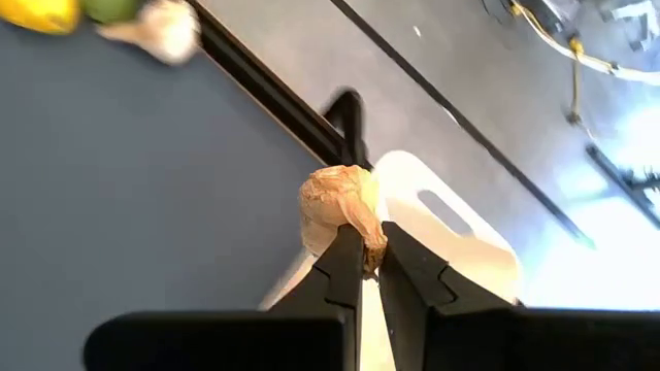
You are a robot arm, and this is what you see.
[INFO] line length the pale garlic bulb at (335, 201) to the spot at pixel (229, 120): 21 cm
[INFO] the spot at pixel (568, 88) distance from lens: 231 cm
[INFO] deeper of the spot at pixel (179, 43) and the pale garlic bulb at (335, 201): The spot at pixel (179, 43)
[INFO] camera range to the spot at pixel (437, 135): 165 cm
[INFO] the spot at pixel (229, 120) depth estimate: 29 cm
